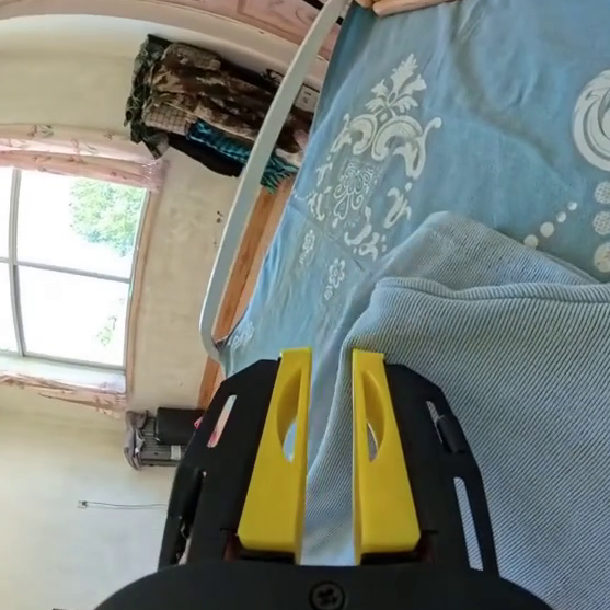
The depth at the point at column 149, row 256 is 9 ft.
The distance from the camera to the point at column 131, row 456 is 11 ft.
The point at column 184, row 358 lies at roughly 11 ft from the camera.
Along the camera's viewing axis, the point at column 174, row 377 is 12 ft out.
The depth of the point at column 56, row 334 is 10 ft.
As the crow flies, the point at column 593, row 230 to the point at column 184, row 358 is 12 ft.
Between the point at column 149, row 256 and the point at column 214, row 501, the distance is 10 ft.
